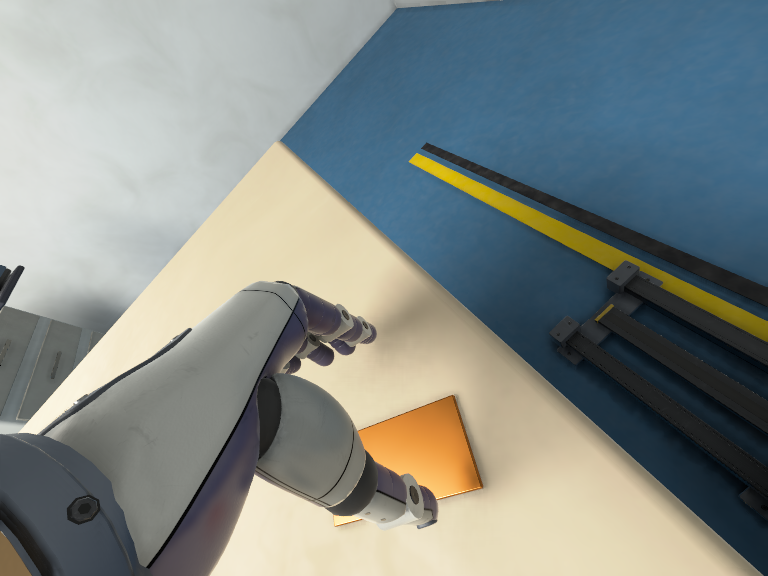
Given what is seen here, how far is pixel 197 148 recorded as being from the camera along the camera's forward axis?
252.5 centimetres

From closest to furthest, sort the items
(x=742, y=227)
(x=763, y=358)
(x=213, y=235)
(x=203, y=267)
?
(x=203, y=267) < (x=213, y=235) < (x=763, y=358) < (x=742, y=227)

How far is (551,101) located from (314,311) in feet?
5.161

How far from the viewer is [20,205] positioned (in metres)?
2.216

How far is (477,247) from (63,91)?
8.887 feet

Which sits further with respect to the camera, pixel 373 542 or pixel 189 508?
pixel 373 542

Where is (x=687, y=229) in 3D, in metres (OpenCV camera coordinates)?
(0.812, -0.157, 0.868)

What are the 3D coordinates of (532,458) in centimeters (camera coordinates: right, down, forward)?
(7.5, 8.6, 16.4)

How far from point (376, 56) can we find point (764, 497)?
2.934m

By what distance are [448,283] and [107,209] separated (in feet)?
8.914

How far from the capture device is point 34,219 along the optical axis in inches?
90.18

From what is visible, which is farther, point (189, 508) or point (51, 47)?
point (51, 47)

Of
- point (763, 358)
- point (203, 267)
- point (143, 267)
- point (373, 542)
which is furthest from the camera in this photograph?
point (143, 267)

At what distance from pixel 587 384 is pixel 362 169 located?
1535 millimetres

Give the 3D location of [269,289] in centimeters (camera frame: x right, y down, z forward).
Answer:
(-4.5, 0.1, 12.6)

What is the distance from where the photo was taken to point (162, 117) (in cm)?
232.2

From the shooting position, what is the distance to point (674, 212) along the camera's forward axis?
35.53 inches

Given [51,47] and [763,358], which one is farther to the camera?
[51,47]

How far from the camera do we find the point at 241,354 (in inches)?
3.57

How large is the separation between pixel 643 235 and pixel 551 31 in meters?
1.204

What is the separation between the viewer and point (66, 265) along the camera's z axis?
253.2 cm

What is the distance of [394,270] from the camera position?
0.273m

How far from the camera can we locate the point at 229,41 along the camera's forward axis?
227.1 cm
